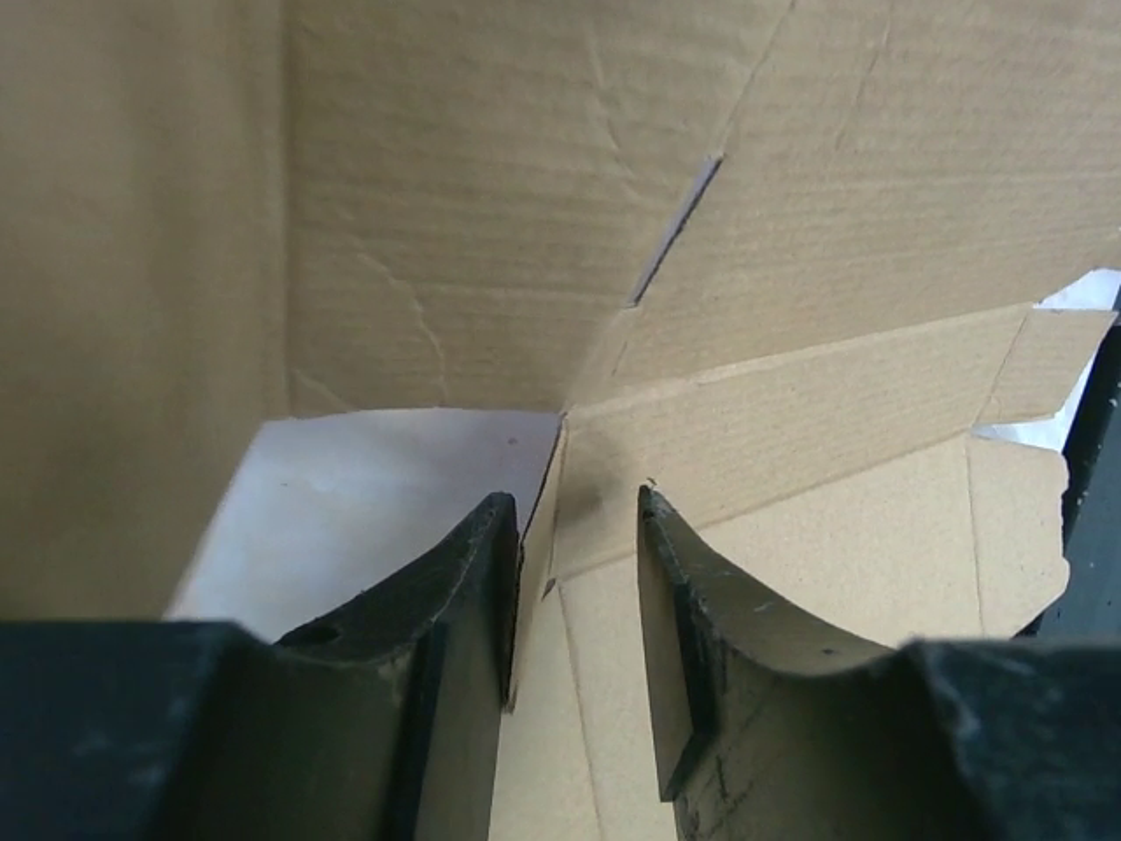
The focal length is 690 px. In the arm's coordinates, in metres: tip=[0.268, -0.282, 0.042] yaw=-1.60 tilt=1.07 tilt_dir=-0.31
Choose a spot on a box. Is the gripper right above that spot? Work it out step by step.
Box: at (748, 240)
Going straight down, the gripper lands at: (560, 509)
Error right in the image ≈ 0.021 m
Error up in the image ≈ 0.052 m
Image right, in the arm's axes = (cos(yaw), sin(yaw)) = (cos(-1.60), sin(-1.60)) = (-0.029, -1.000)
Image up, in the arm's axes = (-sin(yaw), cos(yaw)) = (1.000, -0.029)
Move = error right × image right + error up × image up = 0.021 × (-0.029, -1.000) + 0.052 × (1.000, -0.029) = (0.051, -0.023) m
Target = tip + move = (0.268, -0.282) + (0.051, -0.023) = (0.319, -0.305) m
Distance to move = √(0.051² + (-0.023)²) = 0.056 m
Lined up (within 0.02 m)? 0.056 ≥ 0.02, so no
